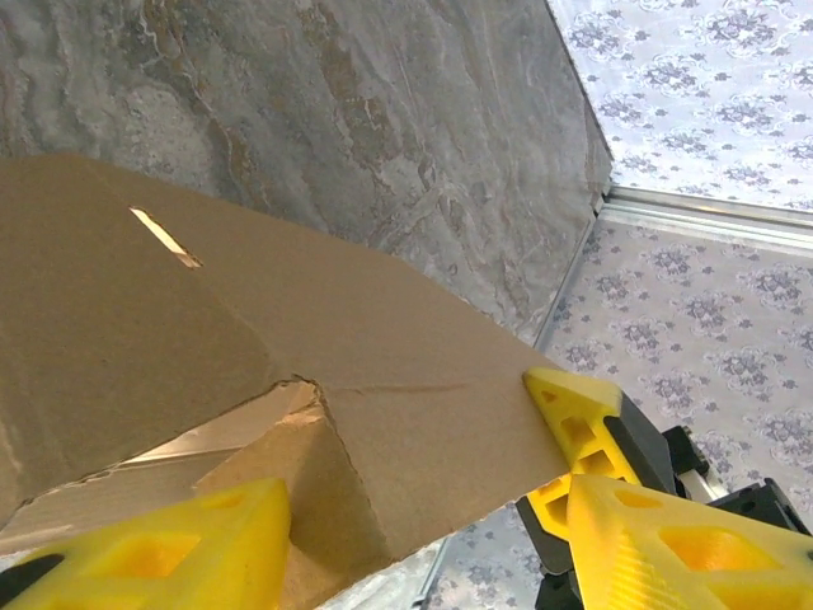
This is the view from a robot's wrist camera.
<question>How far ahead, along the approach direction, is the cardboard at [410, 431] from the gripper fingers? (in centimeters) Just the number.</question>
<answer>2.3</answer>
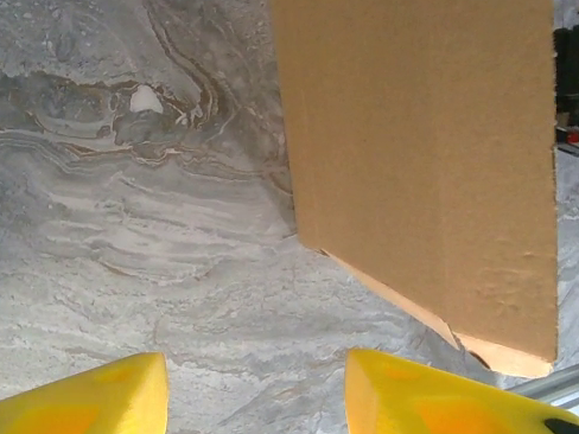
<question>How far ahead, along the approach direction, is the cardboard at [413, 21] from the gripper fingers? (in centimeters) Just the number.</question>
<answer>12.7</answer>
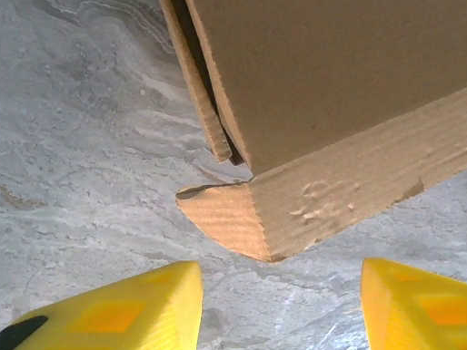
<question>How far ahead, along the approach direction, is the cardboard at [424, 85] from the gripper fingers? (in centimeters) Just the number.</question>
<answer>6.3</answer>
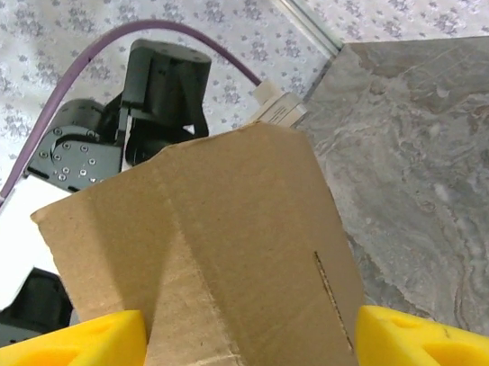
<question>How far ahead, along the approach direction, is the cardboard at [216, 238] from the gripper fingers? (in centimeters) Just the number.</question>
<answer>0.7</answer>
